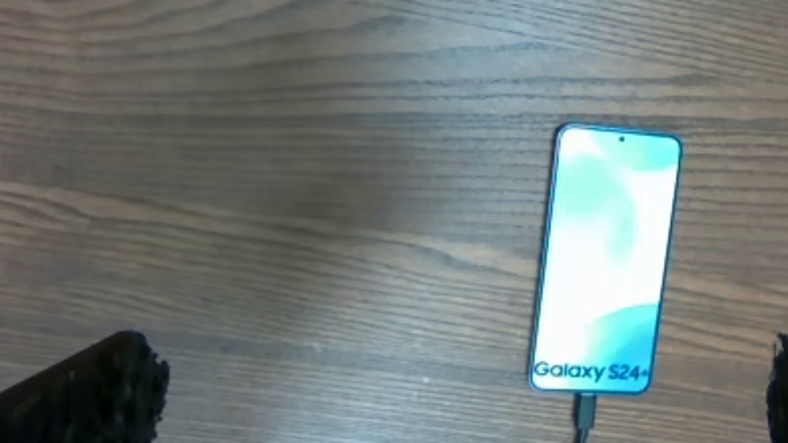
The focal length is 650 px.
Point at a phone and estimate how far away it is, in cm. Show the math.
Location: (617, 166)
Opposite edges: (590, 391), (621, 129)
Size in pixels = √((621 - 590)² + (391 - 129)²) = 264 px
Real size ≈ 15.7 cm
Distance = focal length · real size / size in pixels = 650 · 15.7 / 264 = 38.7 cm
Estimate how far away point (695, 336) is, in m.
0.401
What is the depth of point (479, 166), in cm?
37.1
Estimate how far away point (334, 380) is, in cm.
37.2
